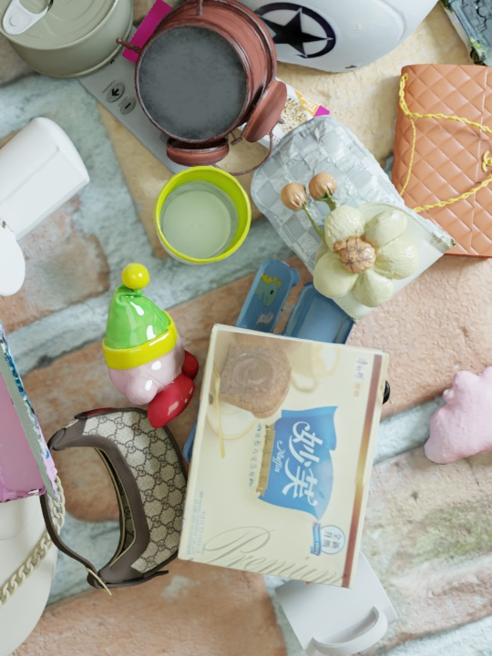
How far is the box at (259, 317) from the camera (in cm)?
79.8
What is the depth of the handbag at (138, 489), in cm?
76.9
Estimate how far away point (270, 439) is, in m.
0.706
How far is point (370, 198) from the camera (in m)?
0.673
